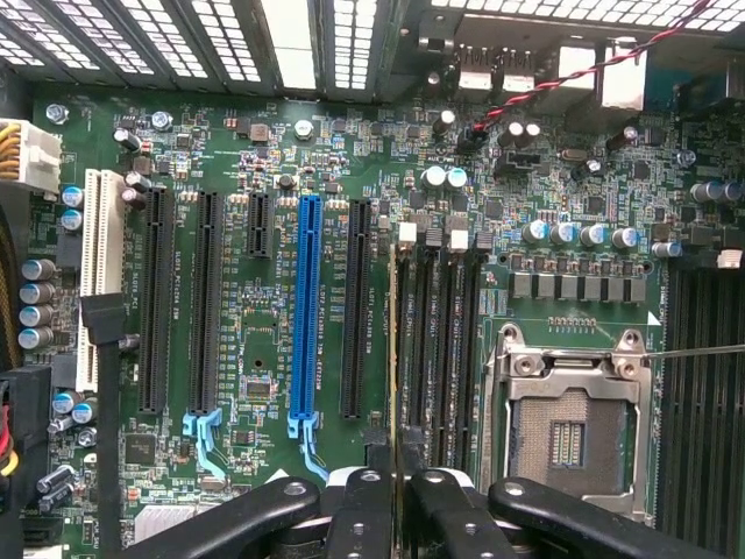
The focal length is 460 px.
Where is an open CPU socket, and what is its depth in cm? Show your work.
Pixel: (570, 436)
Opposite edges: (495, 419), (650, 425)
Apparent size = √((650 - 495)² + (425 - 419)²) = 155 px
Actual size ≈ 7.1 cm
Distance from the camera = focal length · actual size / apparent size = 460 · 7.1 / 155 = 21.1 cm
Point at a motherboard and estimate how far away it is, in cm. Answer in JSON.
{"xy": [232, 174], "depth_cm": 19.2}
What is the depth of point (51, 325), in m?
0.19
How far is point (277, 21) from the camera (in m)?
0.14
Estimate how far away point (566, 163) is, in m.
0.20
